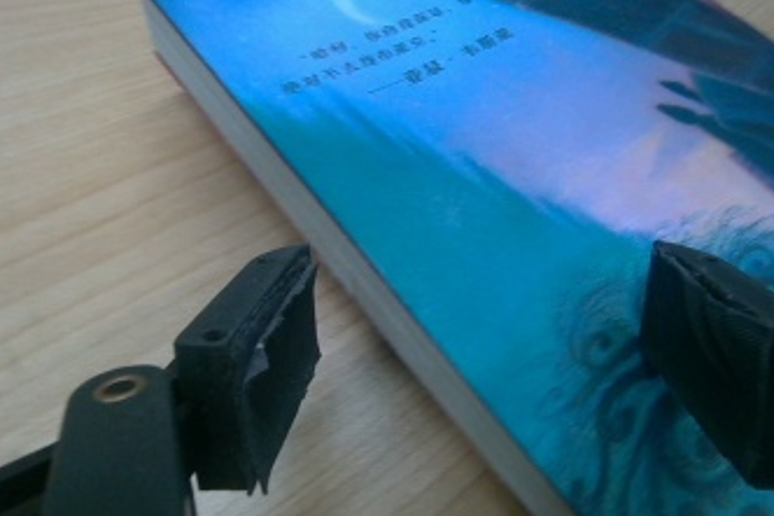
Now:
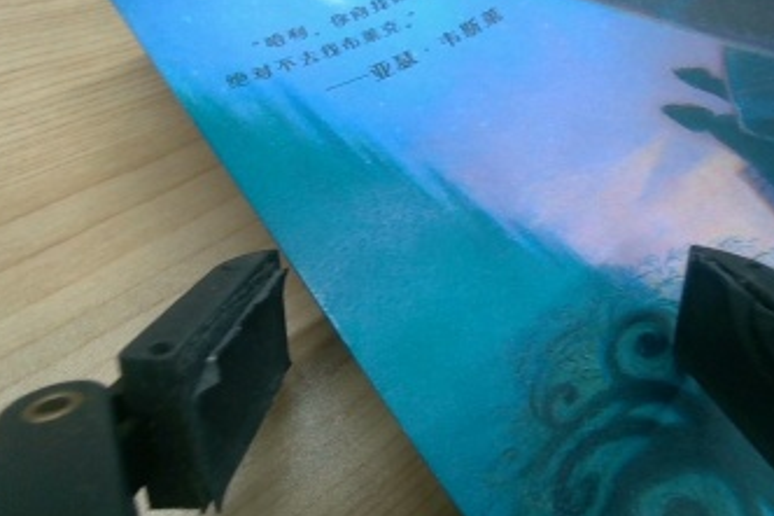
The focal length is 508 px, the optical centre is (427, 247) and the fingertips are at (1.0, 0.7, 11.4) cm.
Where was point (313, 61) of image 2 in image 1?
[354, 70]
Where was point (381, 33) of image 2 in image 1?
[409, 46]
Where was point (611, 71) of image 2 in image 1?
[609, 77]
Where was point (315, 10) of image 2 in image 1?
[351, 28]
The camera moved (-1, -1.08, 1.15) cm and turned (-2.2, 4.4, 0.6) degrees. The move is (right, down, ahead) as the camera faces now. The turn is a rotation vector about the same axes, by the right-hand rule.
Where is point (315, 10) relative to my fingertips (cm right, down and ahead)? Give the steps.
Match in image 1: (351, 28)
Lens distortion: small
With the camera's turn undone = (351, 28) rotated by (2.2, -4.4, -0.6) degrees = (306, 2)
Parallax in x = 306 − 315 = -9 px, too small to triangulate
Estimated depth ≈ 12.2 cm
Right of the camera = (x − centre x) × depth ÷ focal length = (315 − 427) × 12.2 ÷ 508 = -2.7 cm
Down from the camera = (y − centre y) × depth ÷ focal length = (10 − 247) × 12.2 ÷ 508 = -5.7 cm
Offset = (right, down, depth) − fingertips = (-2.7, -5.7, 12.2) − (1.0, 0.7, 11.4) = (-3.7, -6.4, 0.8) cm
Between the fingers? no
